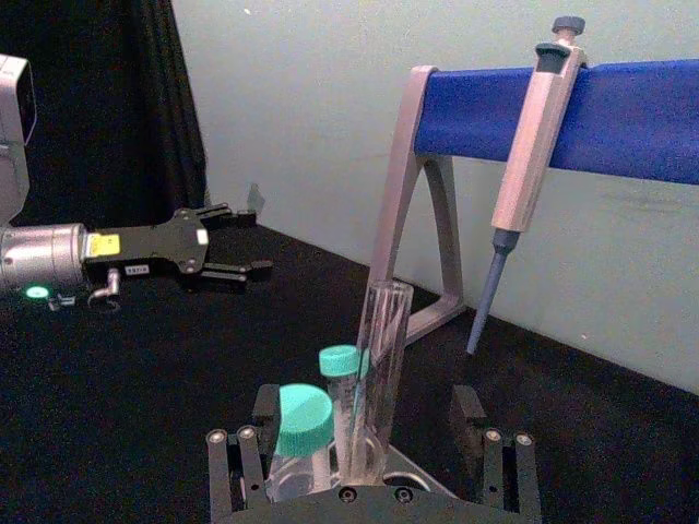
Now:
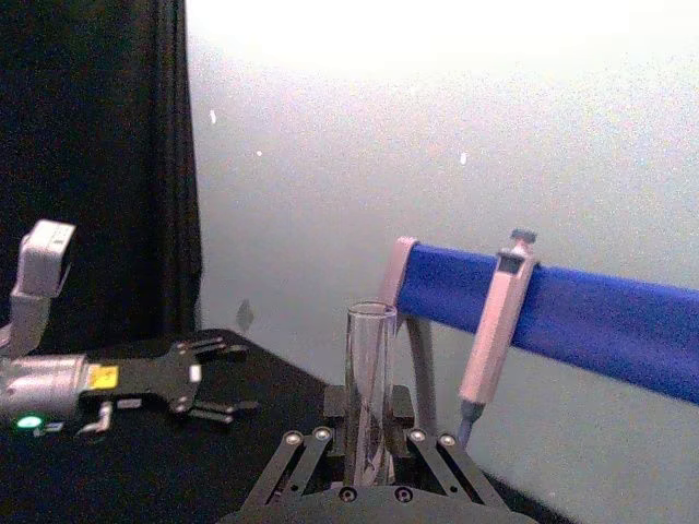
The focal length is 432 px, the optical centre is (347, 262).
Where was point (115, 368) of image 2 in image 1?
[116, 236]
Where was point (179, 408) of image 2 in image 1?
[189, 270]
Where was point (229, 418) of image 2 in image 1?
[244, 277]
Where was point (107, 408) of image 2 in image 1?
[114, 275]
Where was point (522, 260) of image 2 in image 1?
[567, 53]
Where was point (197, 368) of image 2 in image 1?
[203, 232]
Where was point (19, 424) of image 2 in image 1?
[27, 293]
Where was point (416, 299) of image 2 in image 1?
[436, 134]
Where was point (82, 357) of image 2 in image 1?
[78, 226]
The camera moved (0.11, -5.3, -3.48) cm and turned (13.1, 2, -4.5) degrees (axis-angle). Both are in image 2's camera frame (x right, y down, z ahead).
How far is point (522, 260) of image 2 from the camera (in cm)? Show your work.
In image 1: (567, 53)
Lens distortion: small
Without the rotation = (567, 53) rotated by (-13.1, -2, 4.5) degrees = (544, 182)
Parallax in y = 182 − 260 = -78 px
Pixels from centre = 182 − 262 = -80 px
Depth = (focal length × move down − pixels from centre × move ahead) ÷ parallax = (432 × (-5.3) − (-80) × (-3.48)) ÷ (-78) = (-2289.6 − 278.4) ÷ (-78) = -2568 ÷ (-78) = 32.9 cm
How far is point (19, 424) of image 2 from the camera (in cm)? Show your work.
In image 1: (27, 293)
Lens distortion: small
Without the rotation = (27, 293) rotated by (-13.1, -2, 4.5) degrees = (-15, 370)
Parallax in y = 370 − 424 = -54 px
Pixels from centre = 370 − 262 = 108 px
Depth = (focal length × move down − pixels from centre × move ahead) ÷ parallax = (432 × (-5.3) − 108 × (-3.48)) ÷ (-54) = (-2289.6 − (-375.84)) ÷ (-54) = -1913.76 ÷ (-54) = 35.4 cm
